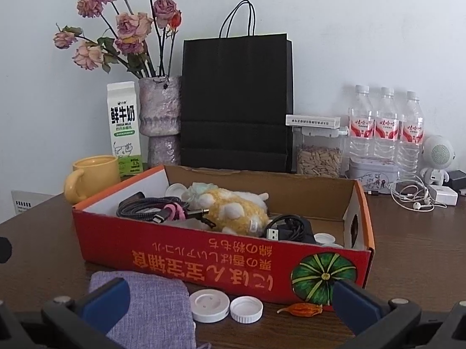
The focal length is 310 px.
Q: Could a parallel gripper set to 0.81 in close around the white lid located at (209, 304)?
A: nope
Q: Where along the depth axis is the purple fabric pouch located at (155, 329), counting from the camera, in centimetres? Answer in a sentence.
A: From the lens, the purple fabric pouch located at (155, 329) is about 23.9 cm away.
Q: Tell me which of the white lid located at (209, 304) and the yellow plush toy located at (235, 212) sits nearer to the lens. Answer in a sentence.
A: Out of the white lid located at (209, 304) and the yellow plush toy located at (235, 212), closest to the camera is the white lid.
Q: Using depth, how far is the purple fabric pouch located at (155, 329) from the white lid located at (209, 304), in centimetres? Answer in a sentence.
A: Taking depth into account, the purple fabric pouch located at (155, 329) and the white lid located at (209, 304) are 5.9 cm apart.
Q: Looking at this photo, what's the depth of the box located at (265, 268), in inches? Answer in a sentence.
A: From the viewpoint of this photo, the box located at (265, 268) is 10.9 in away.
